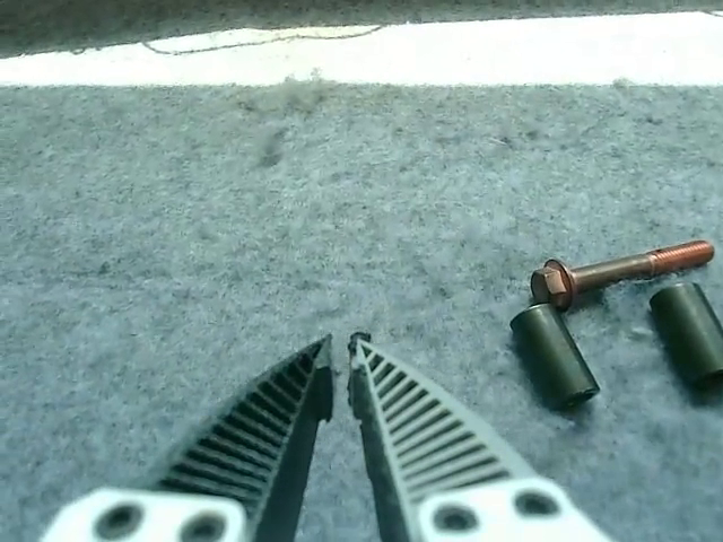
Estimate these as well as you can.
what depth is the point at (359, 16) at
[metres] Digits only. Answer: 0.332
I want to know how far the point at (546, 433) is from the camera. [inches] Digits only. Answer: 7.0
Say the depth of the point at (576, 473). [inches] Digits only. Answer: 6.7
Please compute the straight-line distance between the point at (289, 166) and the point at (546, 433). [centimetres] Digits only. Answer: 17.0
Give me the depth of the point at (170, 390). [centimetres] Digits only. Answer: 19.8
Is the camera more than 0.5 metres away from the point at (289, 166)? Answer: Nope.
